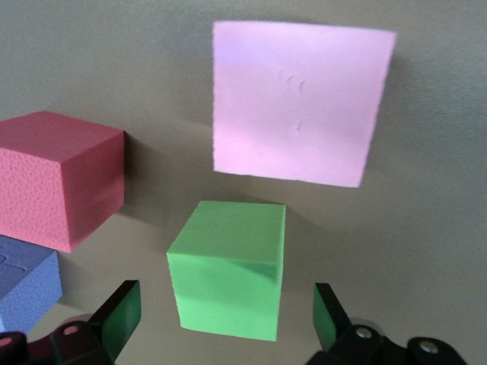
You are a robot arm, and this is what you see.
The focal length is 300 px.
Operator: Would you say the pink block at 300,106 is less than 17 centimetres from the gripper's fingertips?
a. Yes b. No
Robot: a
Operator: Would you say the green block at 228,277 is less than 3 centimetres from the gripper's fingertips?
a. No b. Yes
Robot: b
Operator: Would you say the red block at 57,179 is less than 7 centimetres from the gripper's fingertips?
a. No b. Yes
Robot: a
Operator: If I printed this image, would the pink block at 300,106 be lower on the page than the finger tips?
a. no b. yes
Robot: a
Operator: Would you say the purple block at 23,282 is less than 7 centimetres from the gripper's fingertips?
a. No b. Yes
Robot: a
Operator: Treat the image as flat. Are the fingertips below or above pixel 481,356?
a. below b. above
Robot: b
